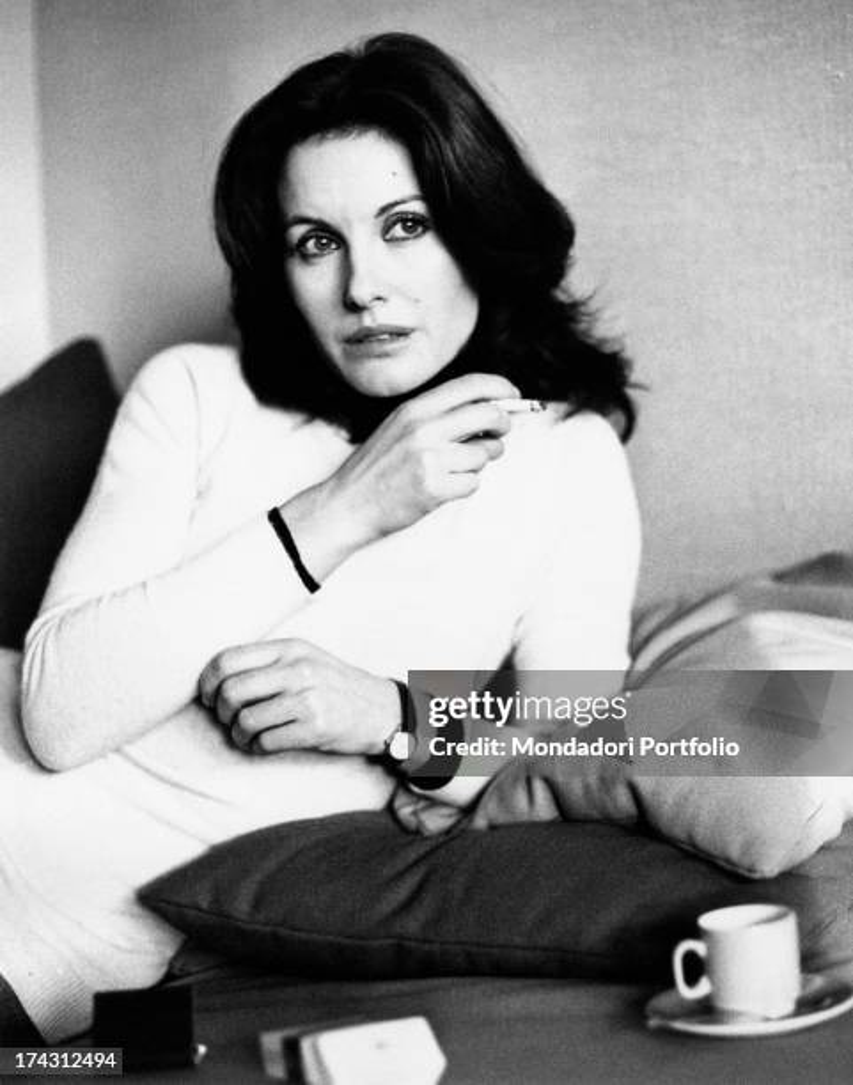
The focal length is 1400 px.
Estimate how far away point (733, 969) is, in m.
0.774
